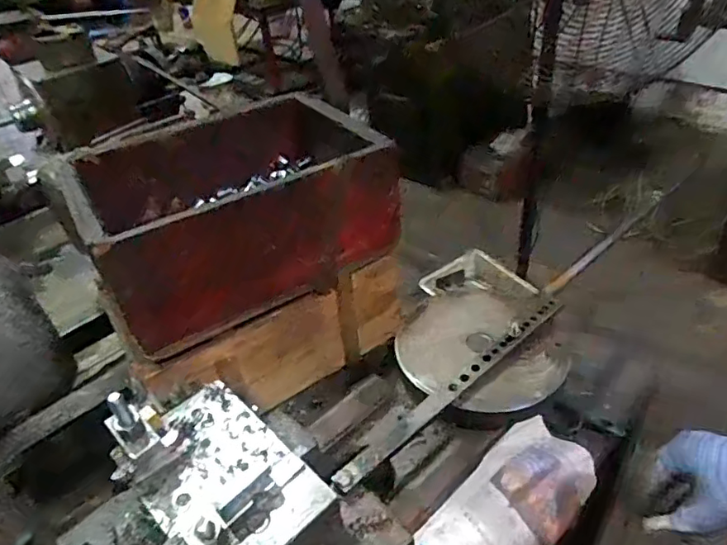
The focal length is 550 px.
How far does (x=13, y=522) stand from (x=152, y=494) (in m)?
0.254

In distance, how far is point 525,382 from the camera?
57.0cm

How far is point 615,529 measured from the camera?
50.14 inches

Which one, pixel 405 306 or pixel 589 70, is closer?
pixel 405 306

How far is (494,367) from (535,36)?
4.509 feet

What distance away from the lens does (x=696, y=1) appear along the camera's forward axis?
156.4cm

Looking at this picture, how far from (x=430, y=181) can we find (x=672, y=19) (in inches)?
49.39

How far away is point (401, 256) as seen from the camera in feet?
3.247

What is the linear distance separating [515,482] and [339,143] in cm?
50.6

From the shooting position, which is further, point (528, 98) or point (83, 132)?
point (528, 98)

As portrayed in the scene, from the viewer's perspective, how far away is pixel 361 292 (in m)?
0.733

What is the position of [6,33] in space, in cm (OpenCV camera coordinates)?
(-152.4, -102.0, 233.4)

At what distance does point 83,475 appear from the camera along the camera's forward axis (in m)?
0.769

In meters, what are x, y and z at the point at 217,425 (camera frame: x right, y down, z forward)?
(-0.131, 0.138, 0.493)

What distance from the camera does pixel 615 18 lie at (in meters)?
1.556

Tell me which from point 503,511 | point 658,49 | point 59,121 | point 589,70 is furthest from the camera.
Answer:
point 589,70

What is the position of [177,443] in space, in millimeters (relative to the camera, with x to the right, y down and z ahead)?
(-163, 149, 478)

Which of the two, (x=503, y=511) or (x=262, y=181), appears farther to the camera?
(x=262, y=181)

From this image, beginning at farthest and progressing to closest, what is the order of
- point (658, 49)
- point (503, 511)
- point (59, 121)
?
point (658, 49)
point (59, 121)
point (503, 511)

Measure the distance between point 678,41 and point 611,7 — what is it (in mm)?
442

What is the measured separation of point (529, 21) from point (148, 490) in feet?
4.887

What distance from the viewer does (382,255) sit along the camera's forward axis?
0.727m

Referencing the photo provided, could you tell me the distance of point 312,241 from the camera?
0.637 metres
